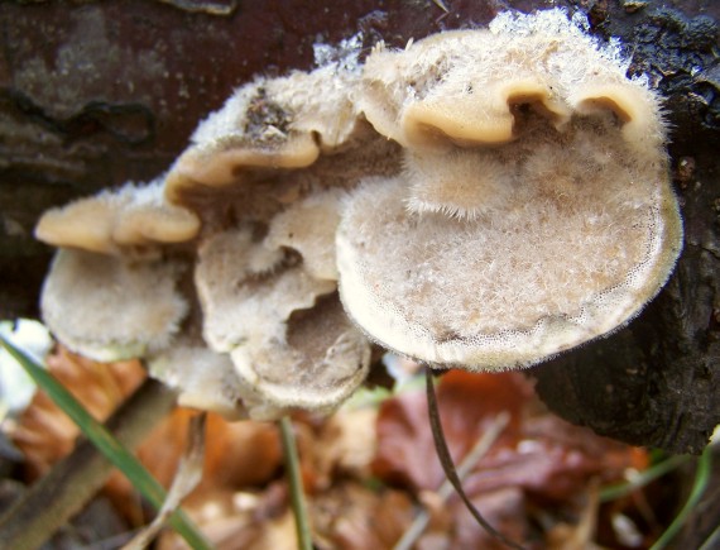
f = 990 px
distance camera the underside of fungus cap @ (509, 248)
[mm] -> 149 millimetres.
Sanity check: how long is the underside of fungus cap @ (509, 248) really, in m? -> 0.052 metres.
